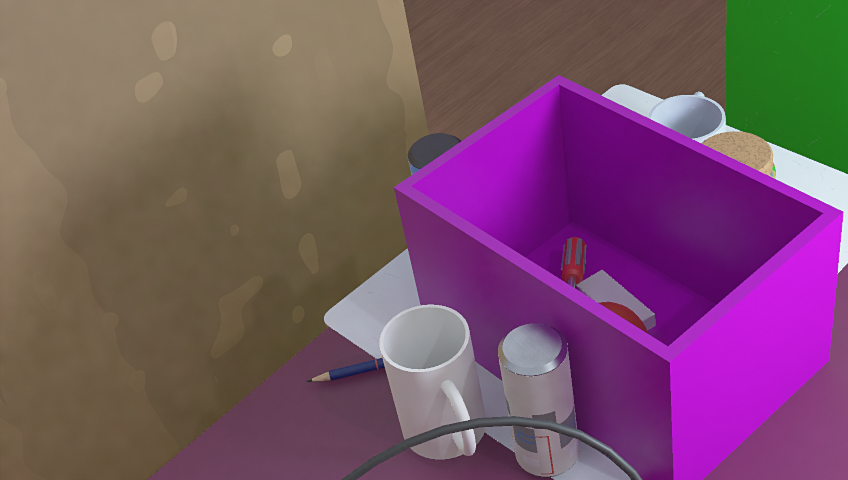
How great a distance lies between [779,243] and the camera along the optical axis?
0.98 metres

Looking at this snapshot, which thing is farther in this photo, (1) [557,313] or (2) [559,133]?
(2) [559,133]

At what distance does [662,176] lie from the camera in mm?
1056

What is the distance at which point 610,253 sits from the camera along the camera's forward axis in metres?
1.17

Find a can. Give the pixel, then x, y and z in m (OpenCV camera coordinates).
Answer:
(539, 396), at (0.087, 0.118, 0.921)

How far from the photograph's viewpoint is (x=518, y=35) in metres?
2.90

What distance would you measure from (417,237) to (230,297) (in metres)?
0.57

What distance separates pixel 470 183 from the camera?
1.08 metres

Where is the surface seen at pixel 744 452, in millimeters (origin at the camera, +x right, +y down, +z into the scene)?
(259, 171, 981)

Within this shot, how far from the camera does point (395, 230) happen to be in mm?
1753

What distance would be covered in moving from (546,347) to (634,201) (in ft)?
0.81

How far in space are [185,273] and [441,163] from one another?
21.50 inches

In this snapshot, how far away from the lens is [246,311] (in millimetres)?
1589

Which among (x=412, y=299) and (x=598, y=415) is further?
(x=412, y=299)

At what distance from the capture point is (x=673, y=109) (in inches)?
47.39

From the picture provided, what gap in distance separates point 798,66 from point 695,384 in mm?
730

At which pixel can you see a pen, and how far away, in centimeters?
(350,370), 110.3 centimeters

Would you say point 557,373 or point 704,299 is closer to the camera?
point 557,373

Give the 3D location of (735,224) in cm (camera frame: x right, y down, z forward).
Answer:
(26.0, -1.3, 101.5)
